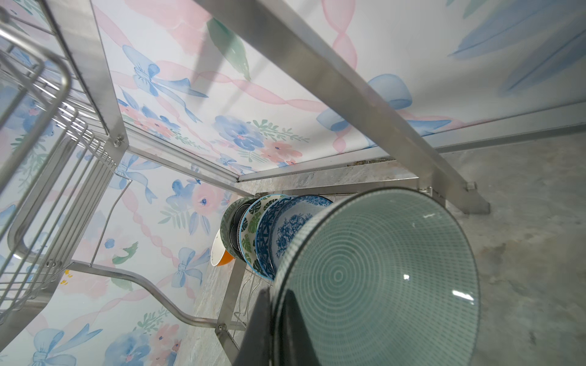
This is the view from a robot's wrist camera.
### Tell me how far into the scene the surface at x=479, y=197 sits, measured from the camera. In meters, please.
Around 0.184 meters

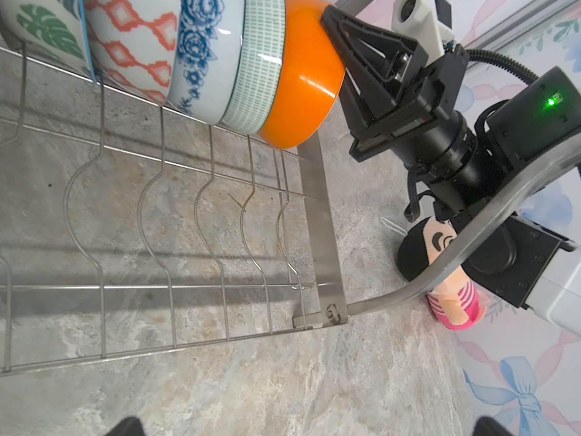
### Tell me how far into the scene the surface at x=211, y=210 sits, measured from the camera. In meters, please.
Around 0.308 meters

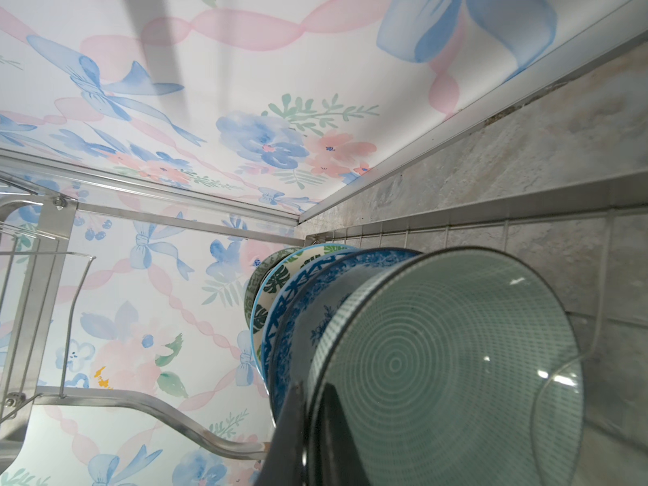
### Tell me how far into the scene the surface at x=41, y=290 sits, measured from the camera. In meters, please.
Around 0.268 meters

